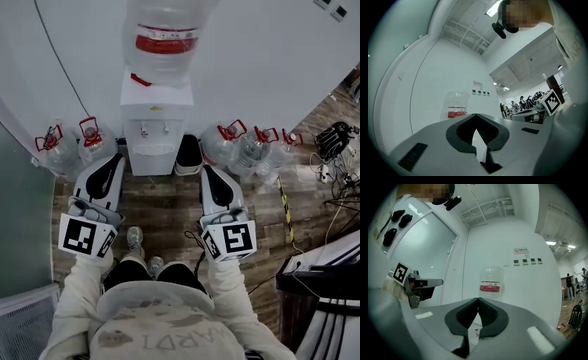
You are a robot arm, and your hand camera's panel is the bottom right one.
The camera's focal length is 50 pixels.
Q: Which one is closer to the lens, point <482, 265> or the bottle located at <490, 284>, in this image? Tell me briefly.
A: Going with the bottle located at <490, 284>.
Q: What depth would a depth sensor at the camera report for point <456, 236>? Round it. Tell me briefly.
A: Looks like 122 cm.
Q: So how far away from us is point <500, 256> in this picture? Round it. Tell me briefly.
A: 82 cm from the camera.
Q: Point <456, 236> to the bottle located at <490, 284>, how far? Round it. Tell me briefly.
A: About 151 cm, straight-line.
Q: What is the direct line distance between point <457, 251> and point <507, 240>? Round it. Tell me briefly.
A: About 114 cm.
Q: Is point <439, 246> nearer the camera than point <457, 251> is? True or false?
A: true
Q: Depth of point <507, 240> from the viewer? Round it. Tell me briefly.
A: Looks like 86 cm.
